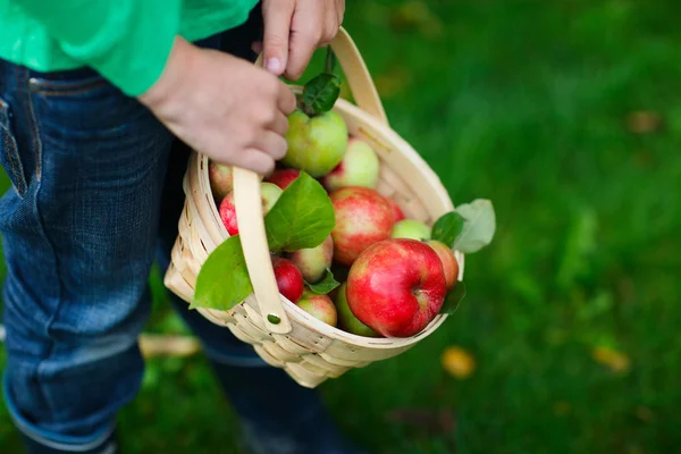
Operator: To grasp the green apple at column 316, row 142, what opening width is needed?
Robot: 0.055 m
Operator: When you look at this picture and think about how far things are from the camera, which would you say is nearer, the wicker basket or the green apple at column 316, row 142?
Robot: the wicker basket
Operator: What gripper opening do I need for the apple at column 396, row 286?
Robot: 0.076 m
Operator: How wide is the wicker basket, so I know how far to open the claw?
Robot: 0.214 m
